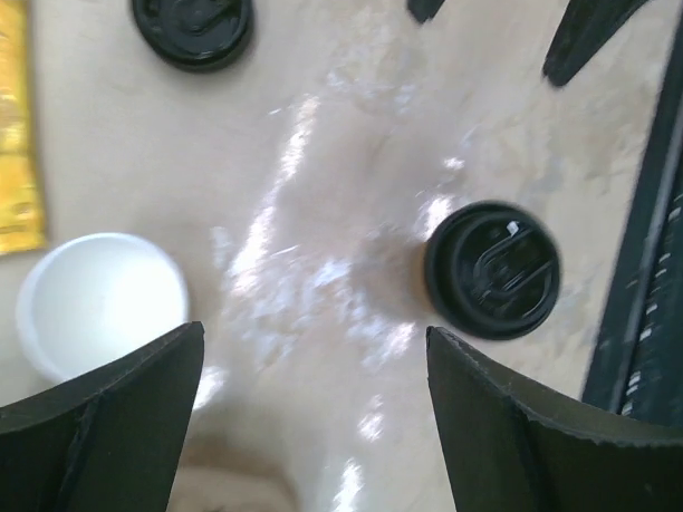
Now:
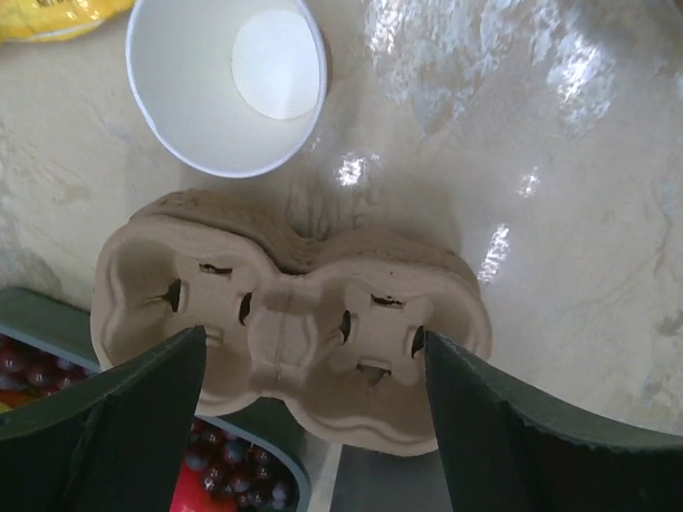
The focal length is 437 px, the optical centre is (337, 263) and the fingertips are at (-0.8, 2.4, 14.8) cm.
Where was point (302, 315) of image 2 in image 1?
out of view
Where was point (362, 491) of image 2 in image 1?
out of view
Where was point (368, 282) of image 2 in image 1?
[202, 492]
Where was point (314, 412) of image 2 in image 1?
out of view
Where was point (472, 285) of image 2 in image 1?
[293, 496]
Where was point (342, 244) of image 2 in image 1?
[189, 450]
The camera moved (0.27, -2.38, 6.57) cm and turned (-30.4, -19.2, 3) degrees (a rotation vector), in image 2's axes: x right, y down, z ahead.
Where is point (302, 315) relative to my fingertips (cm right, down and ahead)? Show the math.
In image 1: out of view, so can't triangulate
Estimated depth ≈ 22.9 cm
Right of the camera = (x − centre x) × depth ÷ focal length = (302 − 337) × 22.9 ÷ 437 = -1.8 cm
Down from the camera = (y − centre y) × depth ÷ focal length = (315 − 263) × 22.9 ÷ 437 = 2.7 cm
From the fingertips = (right, down, depth) − fingertips = (-1.8, 2.7, 22.9) − (-0.8, 2.4, 14.8) = (-1.0, 0.3, 8.1) cm
Would closing now pinch that exact spot? no
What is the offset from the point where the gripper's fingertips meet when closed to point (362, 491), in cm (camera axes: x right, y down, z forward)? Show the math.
In image 1: out of view, so can't triangulate
Estimated depth ≈ 24.4 cm
Right of the camera ≈ 1.4 cm
Down from the camera ≈ 12.9 cm
From the fingertips = (right, down, depth) − fingertips = (1.4, 12.9, 24.4) − (-0.8, 2.4, 14.8) = (2.2, 10.5, 9.6) cm
Would closing now pinch that exact spot? no
